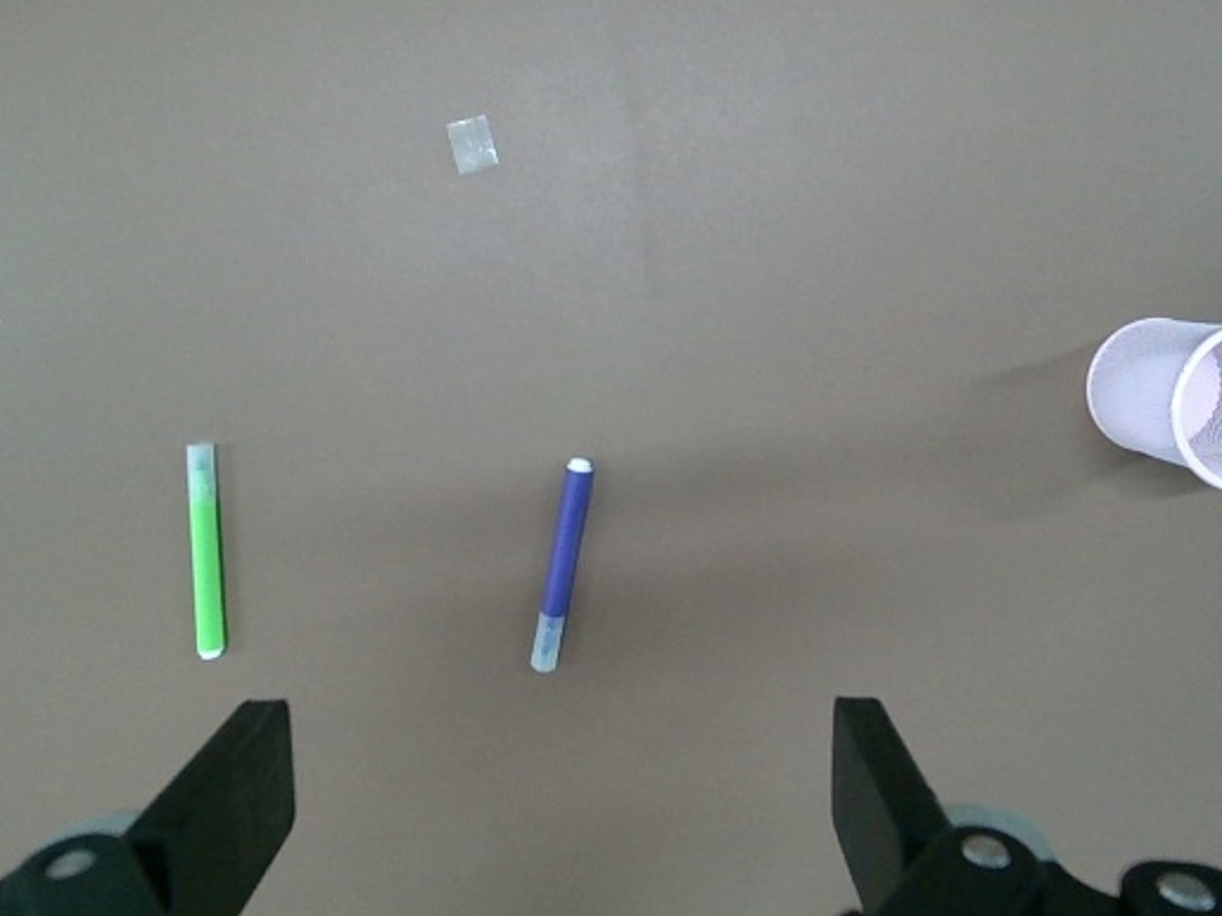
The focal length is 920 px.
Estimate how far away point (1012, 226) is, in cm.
52.6
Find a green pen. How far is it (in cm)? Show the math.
Position in the image: (200, 456)
Endpoints: (200, 445), (211, 658)
Apparent span = sqrt((211 - 200)^2 + (658 - 445)^2) = 213 px
Real span: about 13.0 cm
Distance = focal length * real span / apparent span = 920 * 13.0 / 213 = 56.2 cm
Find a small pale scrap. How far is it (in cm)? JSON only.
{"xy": [468, 136], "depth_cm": 51.9}
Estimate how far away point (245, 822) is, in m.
0.132
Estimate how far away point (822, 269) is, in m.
0.529
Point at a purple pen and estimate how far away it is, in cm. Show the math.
Position in the image: (580, 471)
Endpoints: (541, 672), (582, 458)
Apparent span = sqrt((582 - 541)^2 + (672 - 458)^2) = 218 px
Real span: about 13.3 cm
Distance = focal length * real span / apparent span = 920 * 13.3 / 218 = 56.1 cm
